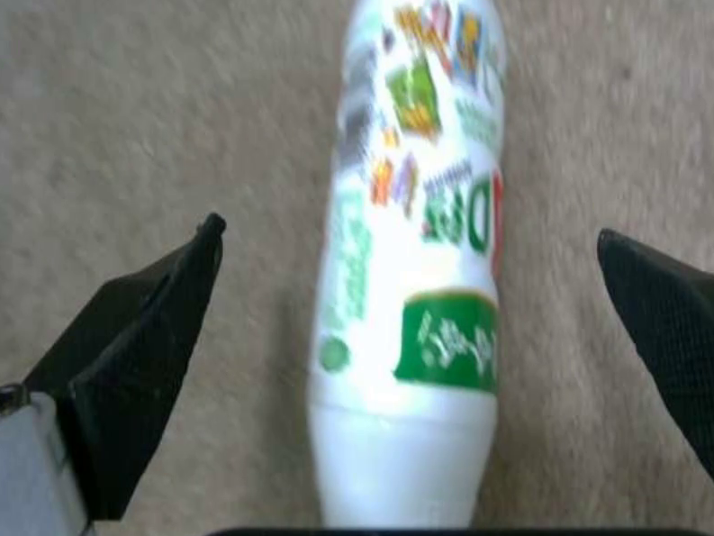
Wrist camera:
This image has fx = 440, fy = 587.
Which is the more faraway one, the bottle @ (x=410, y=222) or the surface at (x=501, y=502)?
Of the bottle @ (x=410, y=222) and the surface at (x=501, y=502), the camera is farther from the surface at (x=501, y=502).
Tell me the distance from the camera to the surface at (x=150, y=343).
In camera coordinates, the surface at (x=150, y=343) has a depth of 88 mm.
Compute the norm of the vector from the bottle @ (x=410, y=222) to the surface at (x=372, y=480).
A straight line from the bottle @ (x=410, y=222) to the surface at (x=372, y=480) would be 49 mm long.
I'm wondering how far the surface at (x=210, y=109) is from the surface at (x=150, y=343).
distance from the surface at (x=150, y=343) to the surface at (x=210, y=109) is roughly 125 mm
